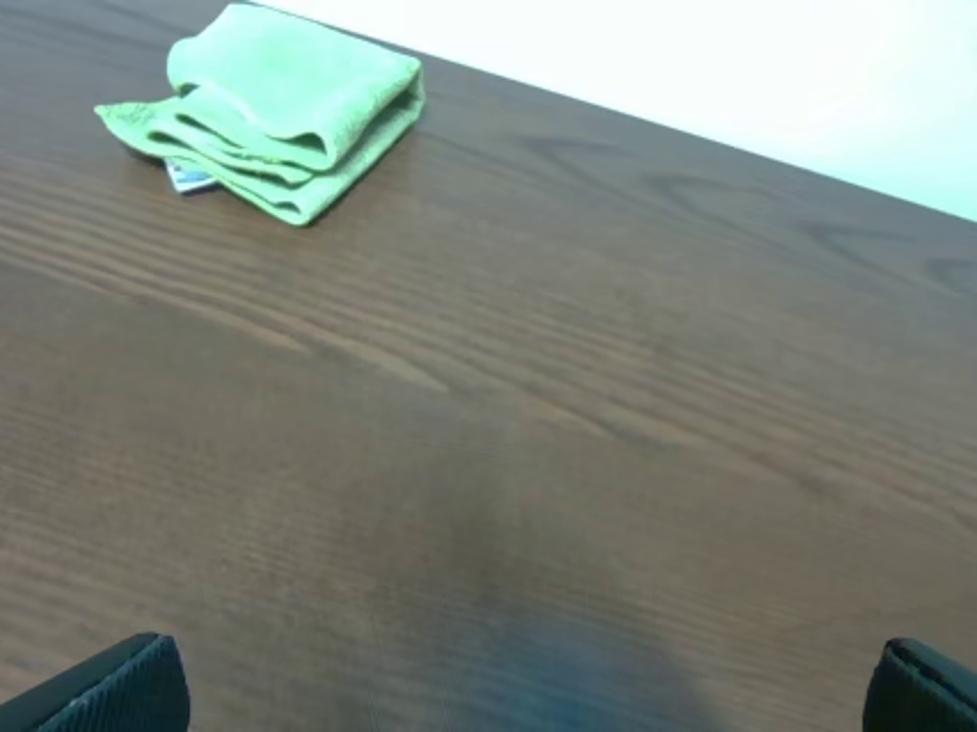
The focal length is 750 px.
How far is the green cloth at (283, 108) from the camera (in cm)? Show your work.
Real span ≈ 12.4 cm
Endpoints: (170, 55), (381, 154)
Span in the image = √((381 - 170)² + (154 - 55)²) = 233 px
Distance = focal length × real span / span in the image = 750 × 12.4 / 233 = 39.9 cm
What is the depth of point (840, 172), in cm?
59.4
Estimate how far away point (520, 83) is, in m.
0.563
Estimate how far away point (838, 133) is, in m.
0.574
